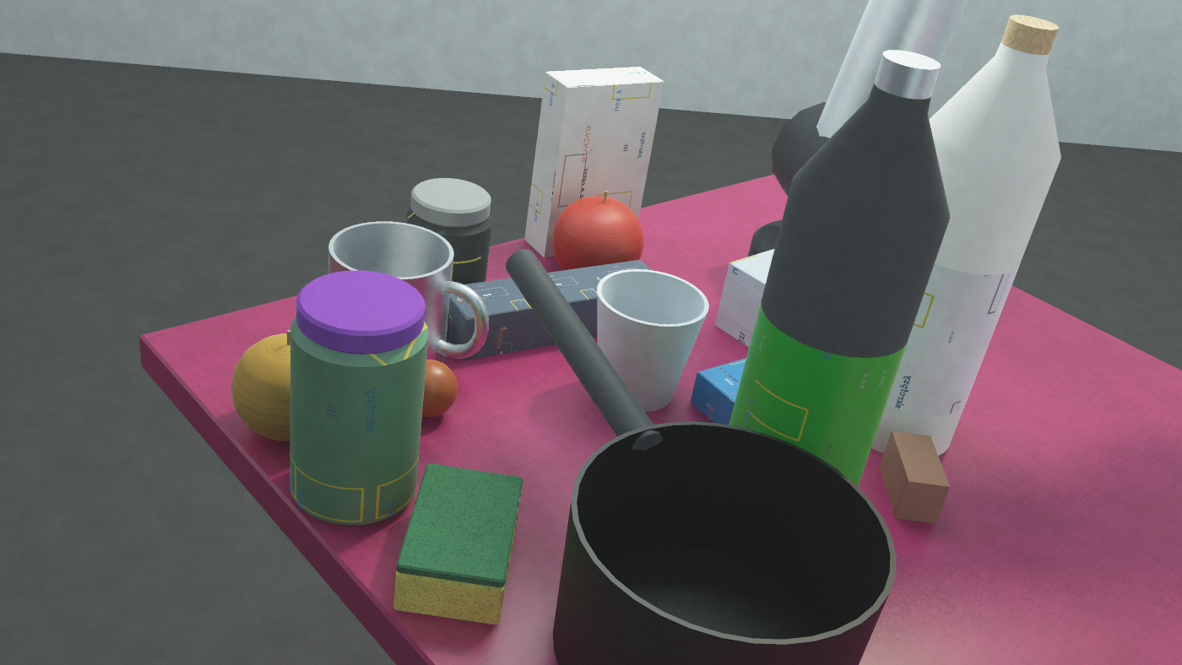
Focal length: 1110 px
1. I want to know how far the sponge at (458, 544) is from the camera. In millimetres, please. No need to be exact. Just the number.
615
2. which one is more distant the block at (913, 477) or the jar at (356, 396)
block
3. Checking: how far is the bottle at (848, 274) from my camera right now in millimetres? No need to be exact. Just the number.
590
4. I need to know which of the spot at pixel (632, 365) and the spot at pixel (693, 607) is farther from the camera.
spot at pixel (632, 365)
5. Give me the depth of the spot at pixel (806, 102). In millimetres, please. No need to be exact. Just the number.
3362
